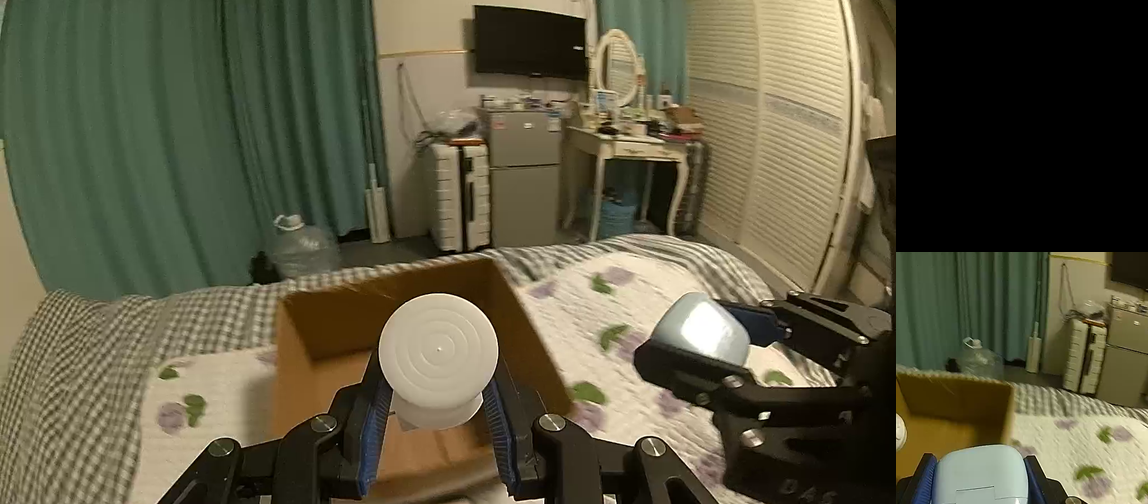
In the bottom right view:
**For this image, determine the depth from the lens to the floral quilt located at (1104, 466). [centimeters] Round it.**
Roughly 33cm.

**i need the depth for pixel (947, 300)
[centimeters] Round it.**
About 198cm from the camera.

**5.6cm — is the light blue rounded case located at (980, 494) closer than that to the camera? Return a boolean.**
false

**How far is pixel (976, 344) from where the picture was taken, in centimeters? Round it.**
Roughly 162cm from the viewpoint.

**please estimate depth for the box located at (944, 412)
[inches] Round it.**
Depth: 16in.

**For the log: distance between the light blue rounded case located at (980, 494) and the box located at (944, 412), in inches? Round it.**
Roughly 13in.

